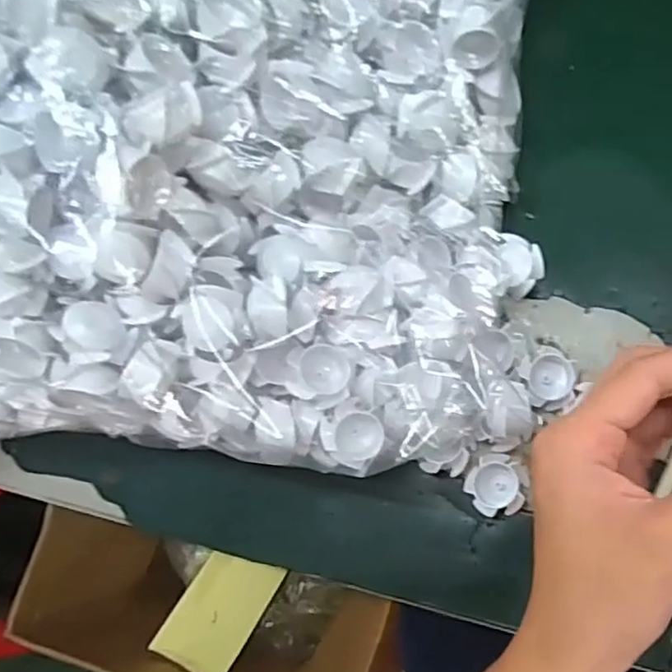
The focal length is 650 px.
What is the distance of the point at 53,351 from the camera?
1.110 ft

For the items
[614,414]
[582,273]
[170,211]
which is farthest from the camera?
[582,273]

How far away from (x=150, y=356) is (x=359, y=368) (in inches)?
3.64

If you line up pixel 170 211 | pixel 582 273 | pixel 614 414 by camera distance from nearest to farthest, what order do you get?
pixel 614 414 → pixel 170 211 → pixel 582 273

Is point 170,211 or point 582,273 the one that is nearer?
point 170,211

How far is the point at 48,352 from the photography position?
1.104 ft

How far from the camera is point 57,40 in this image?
0.32 m

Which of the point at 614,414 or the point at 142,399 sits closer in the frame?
the point at 614,414

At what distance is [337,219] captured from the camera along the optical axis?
0.34m

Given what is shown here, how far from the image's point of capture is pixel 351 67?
32.7 cm

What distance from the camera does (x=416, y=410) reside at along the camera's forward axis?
1.085 feet

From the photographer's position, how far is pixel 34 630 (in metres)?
0.86

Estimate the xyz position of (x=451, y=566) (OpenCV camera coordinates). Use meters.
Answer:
(0.064, 0.128, 0.341)

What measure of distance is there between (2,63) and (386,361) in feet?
0.63

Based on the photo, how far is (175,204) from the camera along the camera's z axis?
32.1cm

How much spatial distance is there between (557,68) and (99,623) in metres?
0.90

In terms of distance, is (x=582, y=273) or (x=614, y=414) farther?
(x=582, y=273)

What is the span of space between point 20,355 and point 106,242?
7.6cm

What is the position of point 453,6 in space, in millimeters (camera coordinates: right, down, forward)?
(61, -151, 334)

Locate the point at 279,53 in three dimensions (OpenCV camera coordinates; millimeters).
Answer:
(-19, -125, 343)

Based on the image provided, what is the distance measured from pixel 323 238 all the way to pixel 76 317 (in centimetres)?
11.2

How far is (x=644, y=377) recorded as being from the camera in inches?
8.67

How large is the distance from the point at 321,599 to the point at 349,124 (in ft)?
2.33
